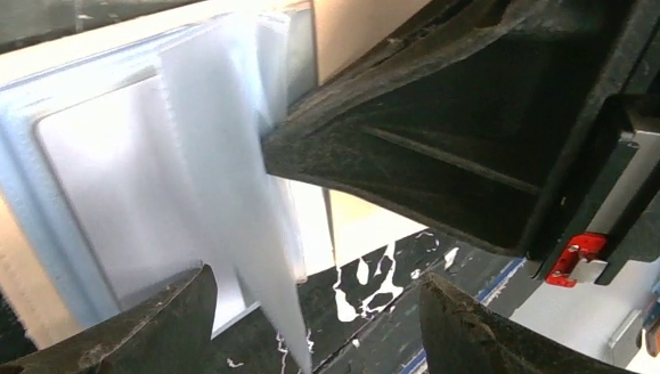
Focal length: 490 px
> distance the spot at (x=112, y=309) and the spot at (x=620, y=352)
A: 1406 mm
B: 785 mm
B
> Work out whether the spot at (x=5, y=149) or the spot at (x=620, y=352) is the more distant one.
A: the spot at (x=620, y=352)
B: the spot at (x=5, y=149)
A
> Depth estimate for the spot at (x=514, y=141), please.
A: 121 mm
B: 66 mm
A
